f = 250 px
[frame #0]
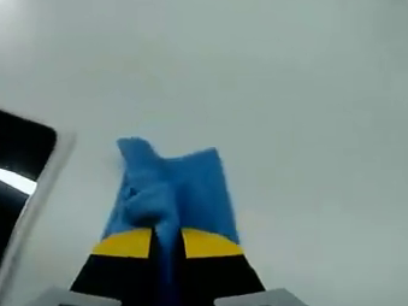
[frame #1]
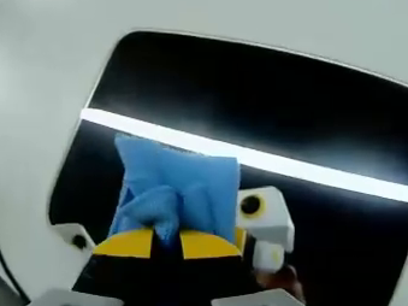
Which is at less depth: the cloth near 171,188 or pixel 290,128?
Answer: The cloth near 171,188, it seems.
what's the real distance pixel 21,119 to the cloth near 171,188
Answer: Close to 169 mm.
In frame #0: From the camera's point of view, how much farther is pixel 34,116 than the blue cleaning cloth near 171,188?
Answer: That's about 46 mm.
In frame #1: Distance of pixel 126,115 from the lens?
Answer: That's 157 mm.
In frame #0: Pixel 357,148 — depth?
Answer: It's 168 mm away.
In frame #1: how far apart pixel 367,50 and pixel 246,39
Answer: Best guess: 90 mm.
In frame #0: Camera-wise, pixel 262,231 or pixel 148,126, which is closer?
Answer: Pixel 262,231, it seems.
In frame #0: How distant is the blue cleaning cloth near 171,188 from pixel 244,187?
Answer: It comes to 53 mm.
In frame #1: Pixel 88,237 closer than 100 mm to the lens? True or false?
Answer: false
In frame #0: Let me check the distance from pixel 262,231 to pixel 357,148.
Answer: They're about 98 mm apart.
